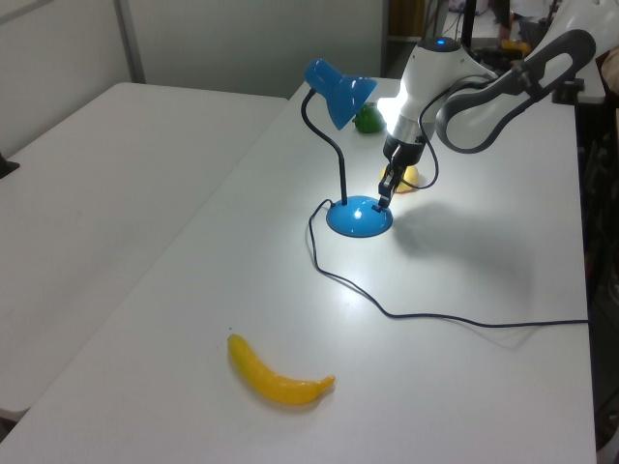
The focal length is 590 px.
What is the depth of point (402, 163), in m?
1.107
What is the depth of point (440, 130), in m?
0.961
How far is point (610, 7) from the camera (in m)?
0.827
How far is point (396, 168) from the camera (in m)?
1.116
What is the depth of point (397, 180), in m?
1.153
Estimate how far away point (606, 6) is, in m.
0.829
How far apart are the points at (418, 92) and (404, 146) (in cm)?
11.4
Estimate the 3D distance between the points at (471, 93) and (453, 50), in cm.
8.7
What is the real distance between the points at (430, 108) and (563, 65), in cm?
23.3
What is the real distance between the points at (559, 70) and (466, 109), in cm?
14.1
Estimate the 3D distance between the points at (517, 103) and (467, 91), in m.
0.084
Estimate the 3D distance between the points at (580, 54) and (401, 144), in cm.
34.9
